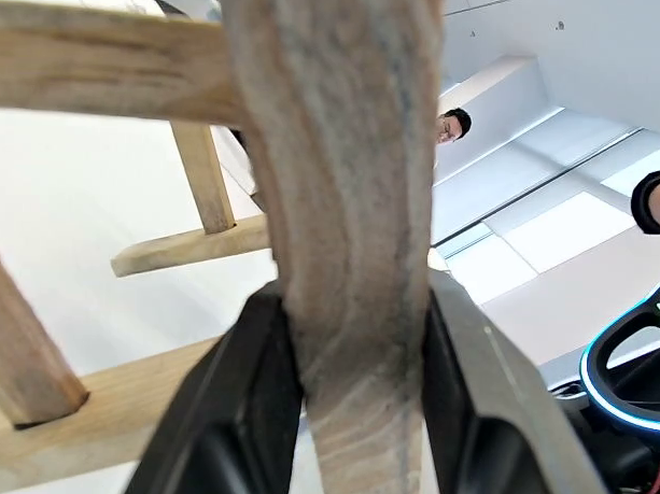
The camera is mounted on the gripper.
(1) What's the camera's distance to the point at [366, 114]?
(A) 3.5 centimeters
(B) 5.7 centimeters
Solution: B
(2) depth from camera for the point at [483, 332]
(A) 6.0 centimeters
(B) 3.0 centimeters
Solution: A
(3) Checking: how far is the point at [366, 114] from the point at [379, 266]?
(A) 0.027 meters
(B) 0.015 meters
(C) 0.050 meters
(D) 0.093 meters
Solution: A
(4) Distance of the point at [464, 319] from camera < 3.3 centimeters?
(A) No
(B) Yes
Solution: A
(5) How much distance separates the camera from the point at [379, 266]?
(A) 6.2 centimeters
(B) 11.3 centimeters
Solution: A
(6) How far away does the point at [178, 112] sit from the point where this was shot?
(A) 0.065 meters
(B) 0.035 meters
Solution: A
